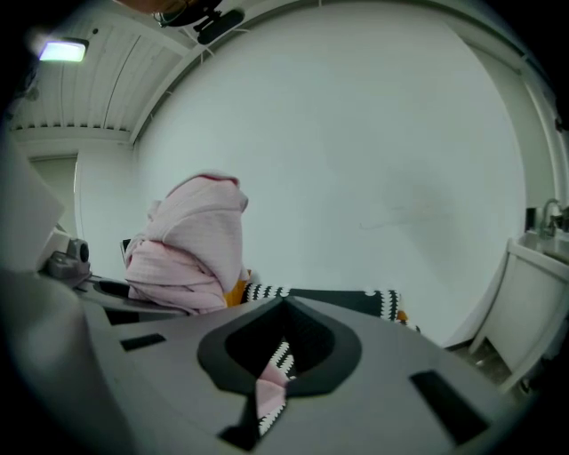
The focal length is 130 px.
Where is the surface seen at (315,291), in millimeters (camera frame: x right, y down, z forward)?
(131, 289, 571)

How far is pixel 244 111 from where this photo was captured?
23.18 inches

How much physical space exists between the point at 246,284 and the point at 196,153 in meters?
0.933

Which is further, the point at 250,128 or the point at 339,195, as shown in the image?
the point at 250,128

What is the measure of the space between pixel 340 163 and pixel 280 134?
0.997 feet

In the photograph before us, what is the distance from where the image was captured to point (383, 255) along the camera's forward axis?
0.459 m

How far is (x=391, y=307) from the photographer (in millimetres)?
405

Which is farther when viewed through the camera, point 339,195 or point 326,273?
point 326,273

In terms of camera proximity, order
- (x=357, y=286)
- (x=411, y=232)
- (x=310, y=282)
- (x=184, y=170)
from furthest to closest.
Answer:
(x=184, y=170), (x=310, y=282), (x=357, y=286), (x=411, y=232)

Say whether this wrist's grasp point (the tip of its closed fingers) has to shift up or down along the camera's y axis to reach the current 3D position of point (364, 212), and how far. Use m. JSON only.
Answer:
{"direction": "up", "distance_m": 0.109}

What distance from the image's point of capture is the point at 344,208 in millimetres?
494

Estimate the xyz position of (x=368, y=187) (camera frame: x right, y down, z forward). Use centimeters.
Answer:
(30.9, -14.9, 44.9)

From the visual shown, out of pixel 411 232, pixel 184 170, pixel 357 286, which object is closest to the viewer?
pixel 411 232

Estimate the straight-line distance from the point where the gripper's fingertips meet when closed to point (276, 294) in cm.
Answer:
57.3

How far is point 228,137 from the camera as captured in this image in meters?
0.645

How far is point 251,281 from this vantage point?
2.360 ft

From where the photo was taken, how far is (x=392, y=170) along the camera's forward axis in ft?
1.323

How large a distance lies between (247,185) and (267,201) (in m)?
0.139

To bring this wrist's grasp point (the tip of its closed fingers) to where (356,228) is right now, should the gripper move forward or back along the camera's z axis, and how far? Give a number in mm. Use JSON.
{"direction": "forward", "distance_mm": 382}

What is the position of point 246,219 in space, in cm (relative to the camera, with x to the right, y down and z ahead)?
(-20.1, -3.9, 66.7)

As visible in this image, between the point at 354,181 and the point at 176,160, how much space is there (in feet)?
4.333

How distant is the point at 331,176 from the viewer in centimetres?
49.4

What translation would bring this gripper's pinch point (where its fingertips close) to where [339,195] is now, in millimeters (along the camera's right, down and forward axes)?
(212, -176, 388)

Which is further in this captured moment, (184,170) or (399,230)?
(184,170)

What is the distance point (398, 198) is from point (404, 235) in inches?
5.72

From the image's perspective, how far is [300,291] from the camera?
1.943 feet

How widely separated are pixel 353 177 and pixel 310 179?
16.8cm
